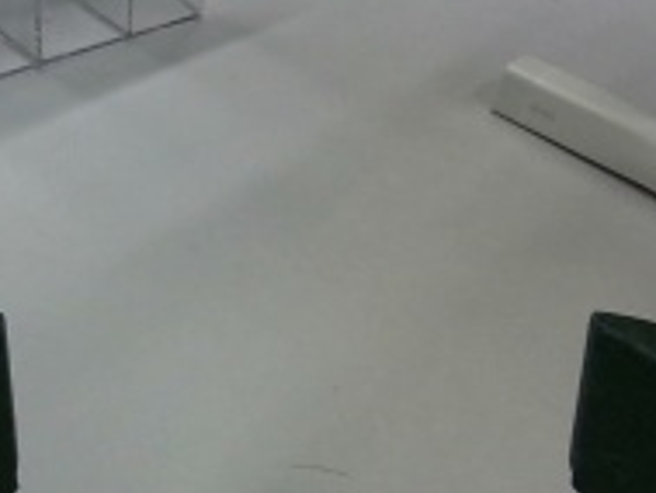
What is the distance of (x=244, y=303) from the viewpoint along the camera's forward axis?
0.210 meters

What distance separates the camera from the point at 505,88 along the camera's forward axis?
0.310 meters

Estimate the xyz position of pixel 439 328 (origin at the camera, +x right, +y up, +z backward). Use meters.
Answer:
(0.031, -0.024, -0.221)

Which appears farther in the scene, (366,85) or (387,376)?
(366,85)

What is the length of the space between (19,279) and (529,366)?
0.144 m

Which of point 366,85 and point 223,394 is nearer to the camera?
point 223,394

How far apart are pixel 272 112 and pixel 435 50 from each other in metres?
0.101

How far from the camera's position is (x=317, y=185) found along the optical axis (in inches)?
10.18

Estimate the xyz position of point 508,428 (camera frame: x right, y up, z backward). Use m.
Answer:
(0.046, -0.047, -0.199)

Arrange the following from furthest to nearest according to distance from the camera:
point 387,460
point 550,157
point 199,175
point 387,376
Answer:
point 550,157
point 199,175
point 387,376
point 387,460

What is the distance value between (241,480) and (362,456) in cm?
3.1

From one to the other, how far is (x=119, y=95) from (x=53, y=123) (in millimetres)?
30

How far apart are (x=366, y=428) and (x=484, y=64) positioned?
0.214 metres

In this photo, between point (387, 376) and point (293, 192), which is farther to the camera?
point (293, 192)

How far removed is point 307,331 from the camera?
8.19 inches

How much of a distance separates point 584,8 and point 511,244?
0.219m

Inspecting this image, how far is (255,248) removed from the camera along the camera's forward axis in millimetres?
228

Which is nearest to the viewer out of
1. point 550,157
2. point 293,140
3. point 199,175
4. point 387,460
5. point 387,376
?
point 387,460

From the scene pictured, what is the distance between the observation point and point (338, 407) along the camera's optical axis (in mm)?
191

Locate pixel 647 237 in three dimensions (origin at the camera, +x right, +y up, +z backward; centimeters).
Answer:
(10.9, 0.2, -27.7)

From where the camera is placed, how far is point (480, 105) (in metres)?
0.322

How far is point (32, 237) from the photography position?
210 mm

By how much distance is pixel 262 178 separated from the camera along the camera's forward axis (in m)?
0.254
